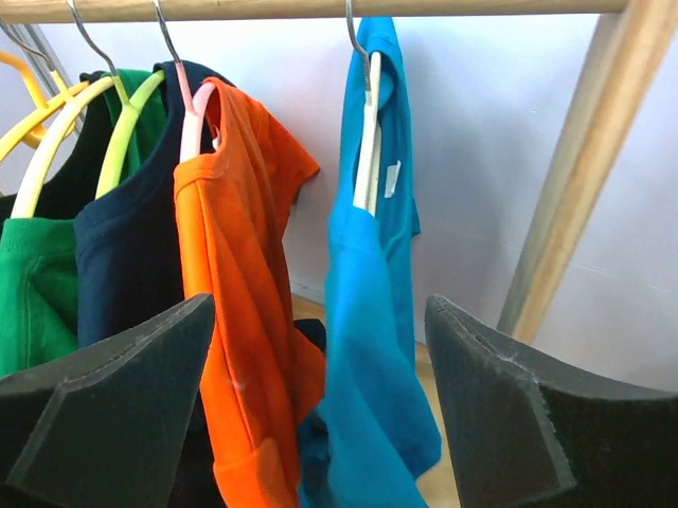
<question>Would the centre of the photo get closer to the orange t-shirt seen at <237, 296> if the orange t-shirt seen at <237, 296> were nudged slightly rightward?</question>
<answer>yes</answer>
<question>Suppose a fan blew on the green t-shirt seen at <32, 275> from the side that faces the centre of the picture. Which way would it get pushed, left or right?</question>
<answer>left</answer>
